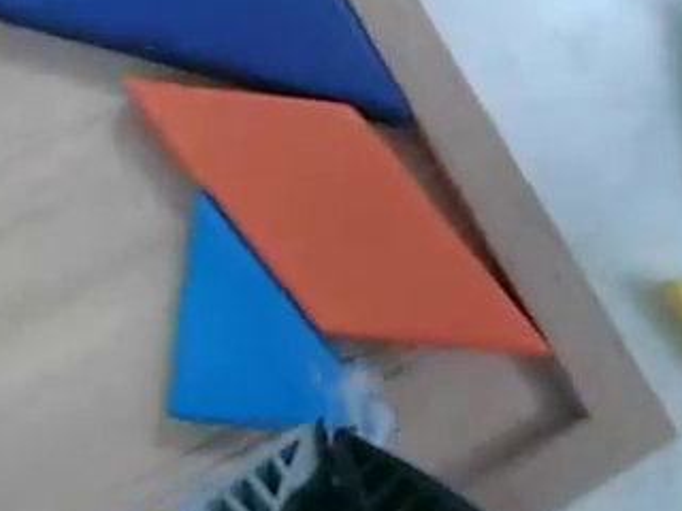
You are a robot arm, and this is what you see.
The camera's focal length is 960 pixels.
For this image, determine the depth of pixel (636,446). In mm, please.

143

What's the z-distance of pixel (5,11) from the camera? In mm, please.

149

How far away does pixel (657,495) sit from the point where this was shot? In mm, please.

150

Depth to pixel (229,254), please. In mm, please.

146

So how far away from us is pixel (88,403) in this picture? In mm, please.

149

Now find how far pixel (636,446) is from pixel (250,194). In mm, please.

69

